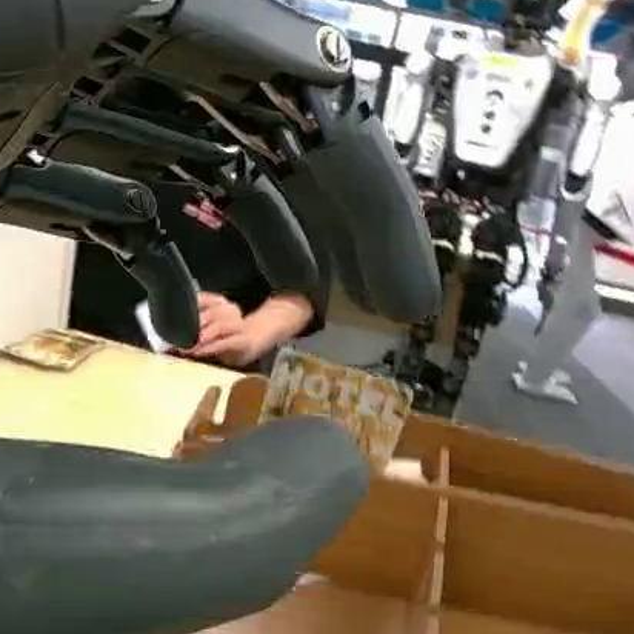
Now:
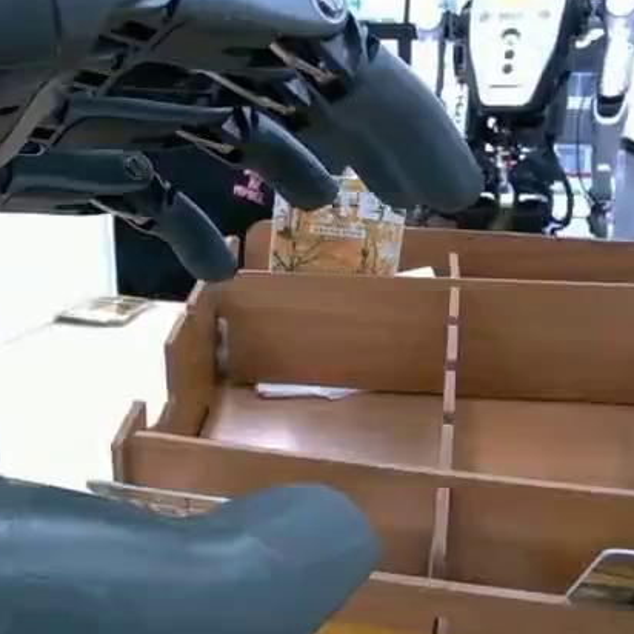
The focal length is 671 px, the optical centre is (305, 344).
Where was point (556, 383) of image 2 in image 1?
[526, 603]
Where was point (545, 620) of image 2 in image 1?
out of view
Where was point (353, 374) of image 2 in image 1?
[323, 566]
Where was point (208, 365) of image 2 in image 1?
hidden
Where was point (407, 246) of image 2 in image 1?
[401, 440]
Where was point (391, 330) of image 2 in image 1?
[372, 537]
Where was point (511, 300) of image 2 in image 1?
[497, 524]
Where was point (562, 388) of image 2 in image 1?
[531, 608]
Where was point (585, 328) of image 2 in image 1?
[564, 557]
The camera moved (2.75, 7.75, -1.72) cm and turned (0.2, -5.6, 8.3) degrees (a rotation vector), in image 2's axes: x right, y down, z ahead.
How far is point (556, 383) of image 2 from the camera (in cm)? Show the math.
In image 1: (526, 603)
Lens distortion: small
Corrected for the turn = (526, 603) rotated by (-0.2, 5.6, -8.3) degrees = (639, 575)
Shift in y = 575 - 383 = 192 px
Pixels from centre = 575 - 344 = 231 px
Depth = (focal length · move down - pixels from centre · move ahead) / shift = (671 · 7.75 - 231 · (-1.72)) / 192 = (5200.25 - (-397.32)) / 192 = 5597.57 / 192 = 29.2 cm
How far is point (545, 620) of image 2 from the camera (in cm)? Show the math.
In image 1: out of view, so can't triangulate
Estimated depth ≈ 17.4 cm
